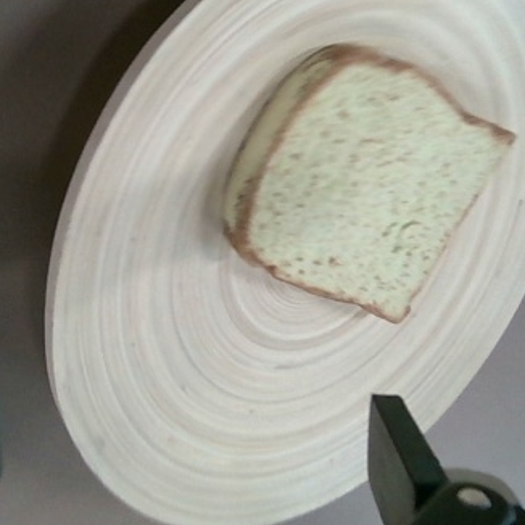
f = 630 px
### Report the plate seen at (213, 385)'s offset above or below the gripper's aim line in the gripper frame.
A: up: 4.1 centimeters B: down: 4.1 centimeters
B

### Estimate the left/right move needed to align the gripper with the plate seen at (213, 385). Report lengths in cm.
Right: 0.5 centimeters

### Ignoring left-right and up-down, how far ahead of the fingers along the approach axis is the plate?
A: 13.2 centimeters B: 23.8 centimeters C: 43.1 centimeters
A

